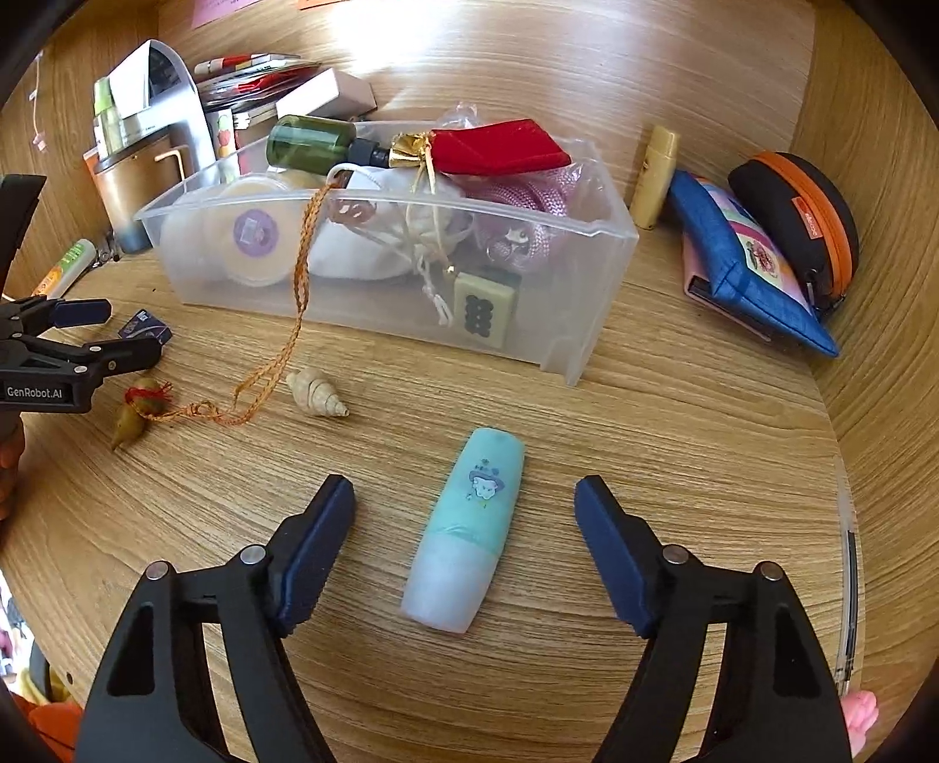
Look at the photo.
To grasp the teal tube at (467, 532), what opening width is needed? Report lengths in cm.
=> 2.5
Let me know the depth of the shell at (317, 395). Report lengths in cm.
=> 13.3
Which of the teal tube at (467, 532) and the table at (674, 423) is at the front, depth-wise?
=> teal tube
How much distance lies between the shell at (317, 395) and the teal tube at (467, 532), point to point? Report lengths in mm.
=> 77
